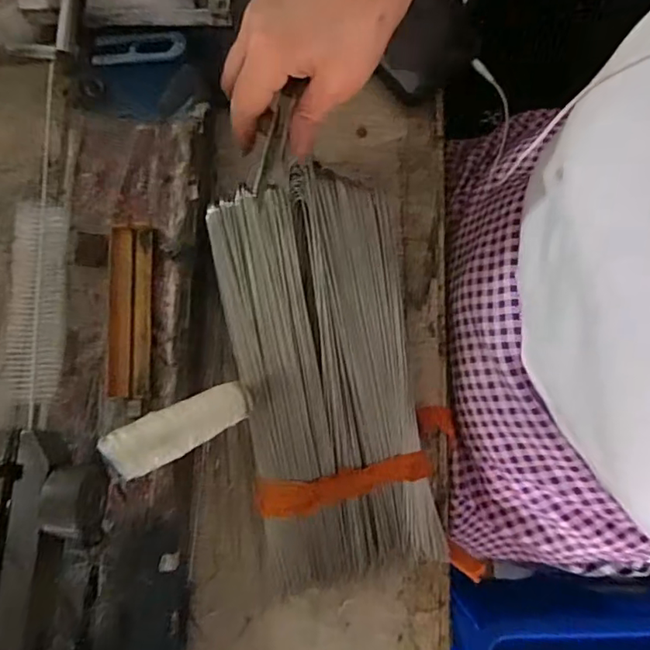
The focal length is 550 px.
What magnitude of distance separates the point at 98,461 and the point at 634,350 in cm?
24.9

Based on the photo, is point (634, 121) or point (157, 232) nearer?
point (634, 121)

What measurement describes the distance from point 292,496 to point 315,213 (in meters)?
0.187

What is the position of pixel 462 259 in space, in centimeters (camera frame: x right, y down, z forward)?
(10.4, -4.9, 41.4)

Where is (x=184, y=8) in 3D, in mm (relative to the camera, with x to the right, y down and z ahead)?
(-97, -218, 378)

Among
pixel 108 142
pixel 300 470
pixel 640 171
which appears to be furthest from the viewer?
pixel 108 142

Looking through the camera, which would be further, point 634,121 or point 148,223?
point 148,223

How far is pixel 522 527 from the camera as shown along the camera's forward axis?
1.316 feet

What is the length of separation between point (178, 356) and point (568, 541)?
0.989 feet

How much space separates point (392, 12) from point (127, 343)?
0.254 meters

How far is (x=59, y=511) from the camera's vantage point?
0.250 meters

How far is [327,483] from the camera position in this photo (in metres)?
0.345

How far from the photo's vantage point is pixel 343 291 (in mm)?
376

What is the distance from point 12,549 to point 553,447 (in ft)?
1.020

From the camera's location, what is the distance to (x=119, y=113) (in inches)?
15.90

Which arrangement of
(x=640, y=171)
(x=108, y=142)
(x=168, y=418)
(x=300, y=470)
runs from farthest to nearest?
(x=108, y=142) → (x=300, y=470) → (x=168, y=418) → (x=640, y=171)

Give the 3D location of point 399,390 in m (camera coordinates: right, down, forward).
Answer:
(0.051, 0.044, 0.373)

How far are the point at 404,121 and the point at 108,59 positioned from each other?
0.757 feet

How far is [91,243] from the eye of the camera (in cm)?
38.5

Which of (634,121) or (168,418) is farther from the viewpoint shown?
(168,418)

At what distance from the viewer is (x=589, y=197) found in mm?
244

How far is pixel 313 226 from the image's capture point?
372 millimetres

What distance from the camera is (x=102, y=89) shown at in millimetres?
407
